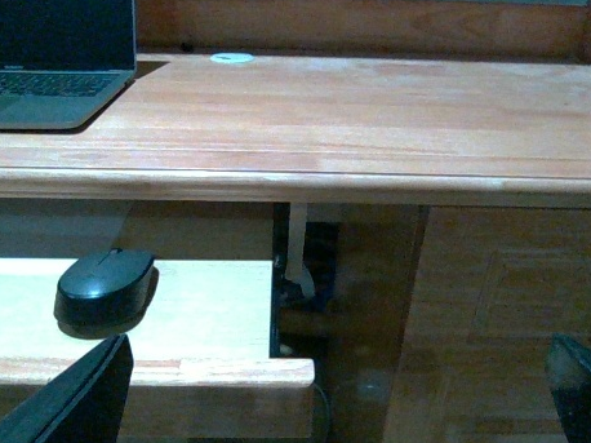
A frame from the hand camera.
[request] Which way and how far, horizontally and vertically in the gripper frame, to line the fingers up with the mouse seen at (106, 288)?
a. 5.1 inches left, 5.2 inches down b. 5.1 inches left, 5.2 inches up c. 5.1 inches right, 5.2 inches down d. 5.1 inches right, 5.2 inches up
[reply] a
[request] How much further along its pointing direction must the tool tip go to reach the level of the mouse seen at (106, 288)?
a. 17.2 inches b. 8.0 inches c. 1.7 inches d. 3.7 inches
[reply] b
